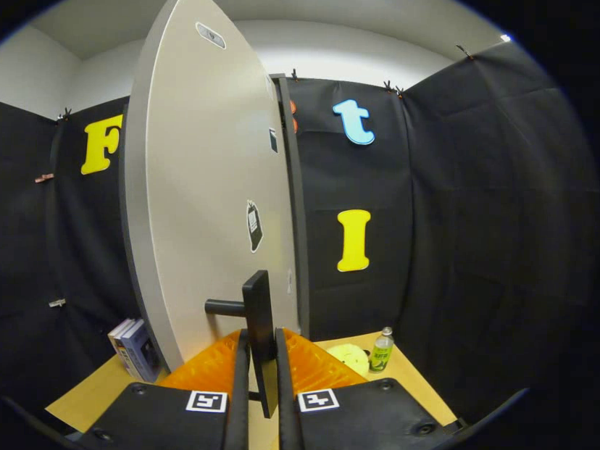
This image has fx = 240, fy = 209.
Question: Which is at a greater distance from the camera, the small bottle near (381, 349) or the surface at (349, 238)?
Answer: surface at (349, 238)

Question: Range to the wooden table near (417, 380)? Report lengths in centimetres.
Answer: 52.3

Question: Which object, the surface at (402, 123) or the surface at (290, 146), has more distance to the camera?
Answer: surface at (402, 123)

Question: Need depth of the surface at (338, 64) from the camera. Report lengths in centimetres.
Answer: 98.9

Question: What is the distance between the camera and the surface at (317, 127)? Report lengths in centimetres.
Answer: 95.5

Question: Guess how far the surface at (407, 103) is from the lens. Report lengths in centimetres.
Answer: 101.8

Question: Where along the depth axis is the surface at (376, 139), counting from the camera? Report lengths in centimetres.
Answer: 102.7

